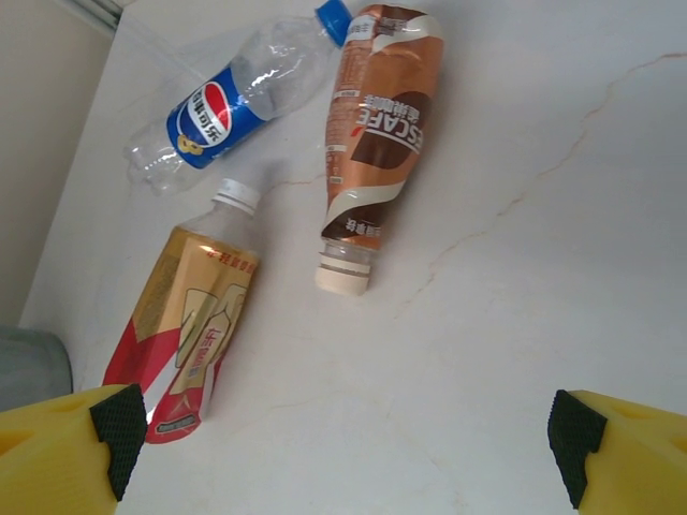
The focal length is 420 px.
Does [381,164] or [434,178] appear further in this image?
[434,178]

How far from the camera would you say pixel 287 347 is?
289mm

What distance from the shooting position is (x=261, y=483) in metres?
0.272

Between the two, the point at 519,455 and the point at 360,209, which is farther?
the point at 360,209

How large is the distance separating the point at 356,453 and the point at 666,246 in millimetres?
188

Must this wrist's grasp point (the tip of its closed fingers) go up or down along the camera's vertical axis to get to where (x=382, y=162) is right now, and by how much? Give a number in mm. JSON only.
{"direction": "up", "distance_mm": 86}

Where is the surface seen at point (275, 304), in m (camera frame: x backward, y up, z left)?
(-0.304, -0.034, 0.048)

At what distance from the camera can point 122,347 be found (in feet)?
0.922

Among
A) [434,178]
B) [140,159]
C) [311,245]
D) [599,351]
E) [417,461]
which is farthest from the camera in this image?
[140,159]

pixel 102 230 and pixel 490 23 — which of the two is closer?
pixel 490 23

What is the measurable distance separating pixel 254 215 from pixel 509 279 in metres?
0.205

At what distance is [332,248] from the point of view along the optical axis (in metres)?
0.249

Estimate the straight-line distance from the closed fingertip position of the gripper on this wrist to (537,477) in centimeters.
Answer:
14.6

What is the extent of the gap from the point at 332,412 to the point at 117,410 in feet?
0.618

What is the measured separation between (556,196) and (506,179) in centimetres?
2.9

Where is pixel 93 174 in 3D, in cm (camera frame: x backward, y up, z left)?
(-53.0, 10.5, 31.3)

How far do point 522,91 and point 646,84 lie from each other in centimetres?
5.9

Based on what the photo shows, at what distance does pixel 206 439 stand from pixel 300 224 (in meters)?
0.172

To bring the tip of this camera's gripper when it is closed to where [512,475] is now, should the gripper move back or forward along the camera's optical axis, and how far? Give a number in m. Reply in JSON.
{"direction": "forward", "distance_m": 0.102}

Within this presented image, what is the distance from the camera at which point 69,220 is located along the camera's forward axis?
0.536 m

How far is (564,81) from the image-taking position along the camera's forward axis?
22.9 centimetres

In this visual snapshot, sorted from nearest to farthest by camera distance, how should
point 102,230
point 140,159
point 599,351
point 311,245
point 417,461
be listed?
point 599,351
point 417,461
point 311,245
point 140,159
point 102,230

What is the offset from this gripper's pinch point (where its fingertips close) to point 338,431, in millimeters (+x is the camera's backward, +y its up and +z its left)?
(-157, -71, 3)

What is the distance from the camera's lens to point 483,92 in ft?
0.837

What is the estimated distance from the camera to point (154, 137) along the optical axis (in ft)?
1.156

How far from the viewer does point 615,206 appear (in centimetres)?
20.0

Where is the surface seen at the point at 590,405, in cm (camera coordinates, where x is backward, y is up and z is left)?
(-8.2, -2.9, -4.9)
